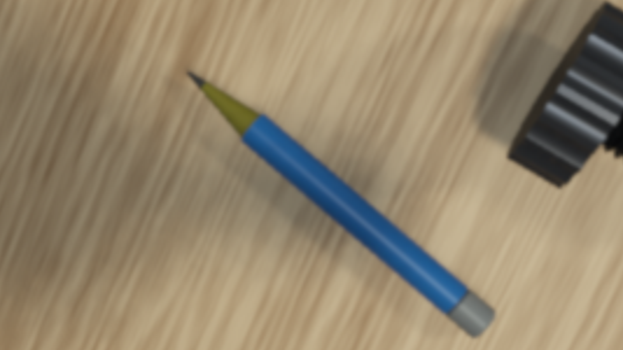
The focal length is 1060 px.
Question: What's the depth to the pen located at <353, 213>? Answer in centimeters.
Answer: Estimated at 30.8 cm.

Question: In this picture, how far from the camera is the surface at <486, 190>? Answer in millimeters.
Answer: Its depth is about 314 mm.

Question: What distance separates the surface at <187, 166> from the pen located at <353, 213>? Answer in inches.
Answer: Looks like 2.1 in.

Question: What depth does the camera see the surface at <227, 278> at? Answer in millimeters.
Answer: Its depth is about 324 mm.

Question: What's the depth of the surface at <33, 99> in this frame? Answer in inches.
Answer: 12.9 in from the camera.

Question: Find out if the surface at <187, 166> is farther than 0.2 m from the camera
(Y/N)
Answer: Y

